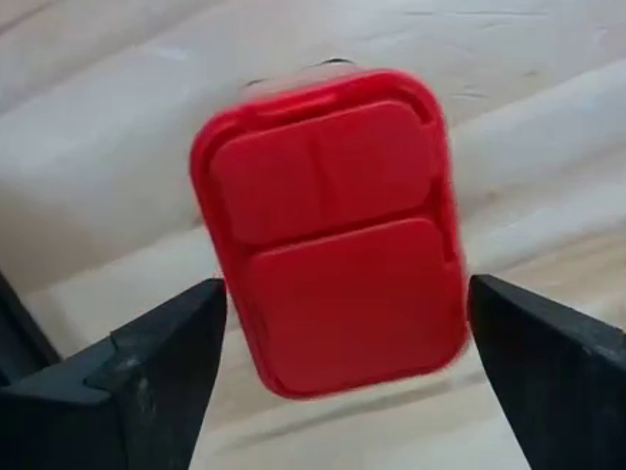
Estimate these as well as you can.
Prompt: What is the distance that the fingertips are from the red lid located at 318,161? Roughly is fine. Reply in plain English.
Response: The distance separating the red lid located at 318,161 from the fingertips is 4 cm.

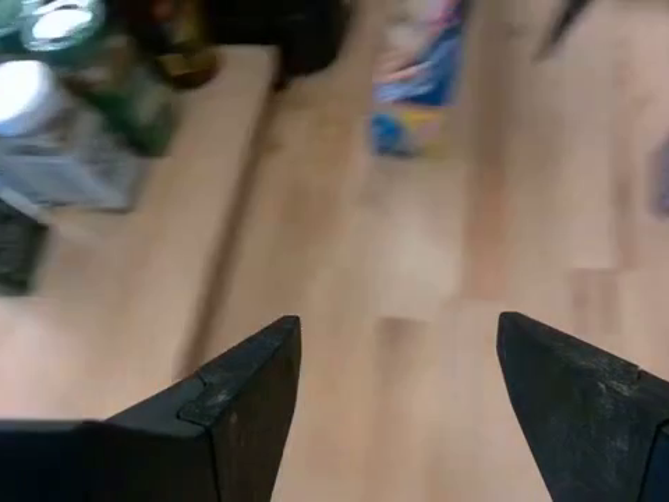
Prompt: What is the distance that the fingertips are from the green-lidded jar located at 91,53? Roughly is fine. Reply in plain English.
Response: The distance separating the green-lidded jar located at 91,53 from the fingertips is 27 cm.

